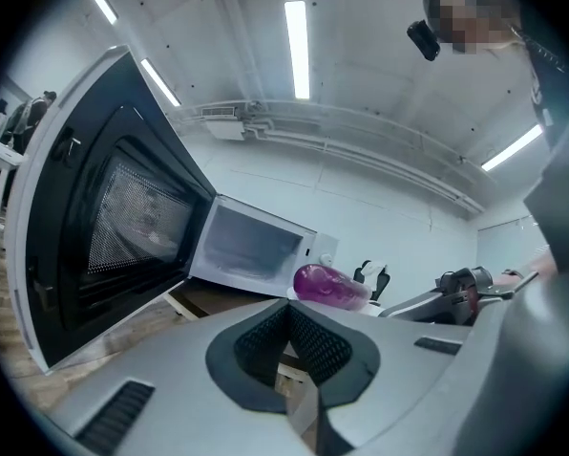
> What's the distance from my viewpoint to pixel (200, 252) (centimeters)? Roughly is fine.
35 centimeters.
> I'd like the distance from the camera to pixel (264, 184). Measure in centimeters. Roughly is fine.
266 centimeters.
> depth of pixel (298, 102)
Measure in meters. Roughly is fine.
1.72 meters.
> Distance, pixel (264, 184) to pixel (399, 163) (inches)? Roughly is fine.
95 inches.
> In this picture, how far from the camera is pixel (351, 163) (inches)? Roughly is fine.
99 inches.
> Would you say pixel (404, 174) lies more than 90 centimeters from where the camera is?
Yes.
